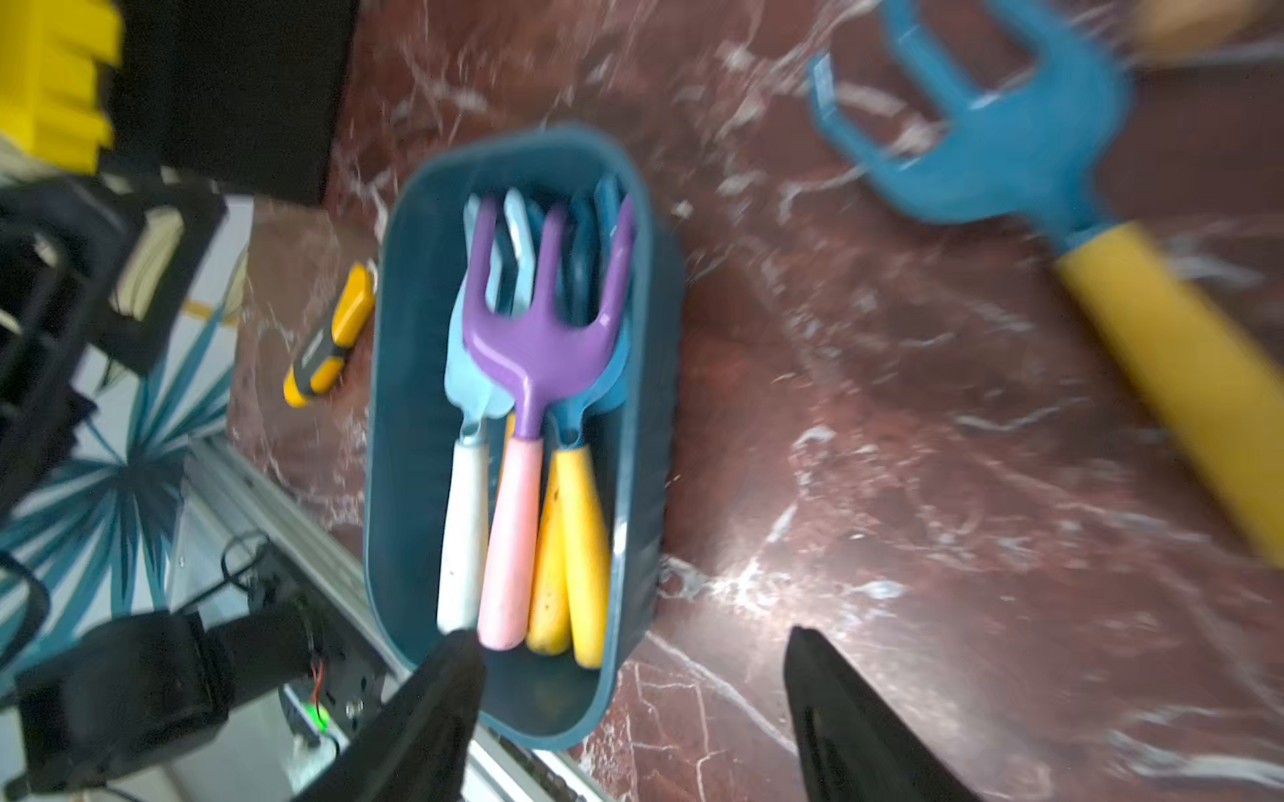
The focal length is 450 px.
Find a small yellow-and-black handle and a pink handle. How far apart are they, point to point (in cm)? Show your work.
Small yellow-and-black handle: at (318, 365), depth ≈ 36.3 cm
Pink handle: at (510, 558), depth ≈ 22.1 cm
Gap in the image plane ≈ 21.4 cm
Depth gap = 36.3 - 22.1 = 14.2 cm
Distance = √(gap in the image plane² + depth gap²) = √(21.4² + 14.2²) = 25.7 cm
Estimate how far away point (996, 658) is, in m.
0.169
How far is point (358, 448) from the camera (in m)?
0.370
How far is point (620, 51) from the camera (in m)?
0.246
